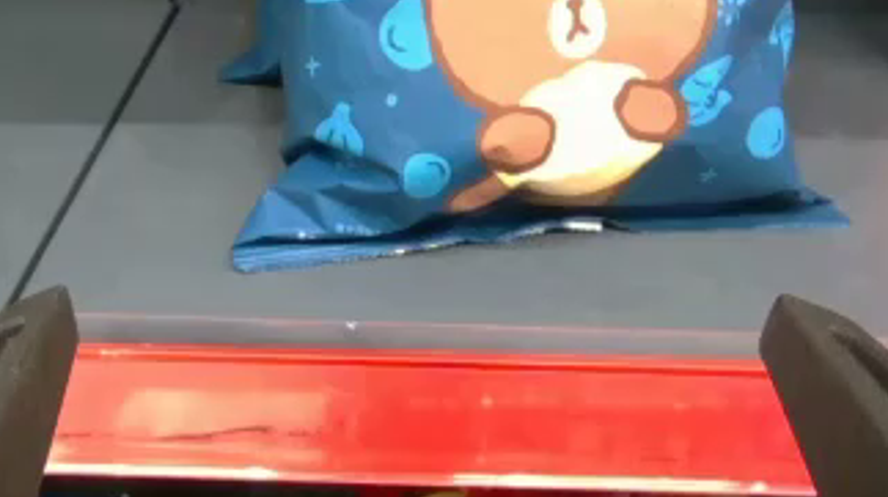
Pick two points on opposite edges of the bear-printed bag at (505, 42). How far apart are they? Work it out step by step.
Physical size ~ 22.7 cm
Edges: (238, 65), (794, 19)
Size in the image = sqrt((794 - 238)**2 + (65 - 19)**2) = 558 px
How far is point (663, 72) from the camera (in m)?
0.28
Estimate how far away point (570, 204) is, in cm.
30.2
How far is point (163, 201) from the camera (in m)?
0.32
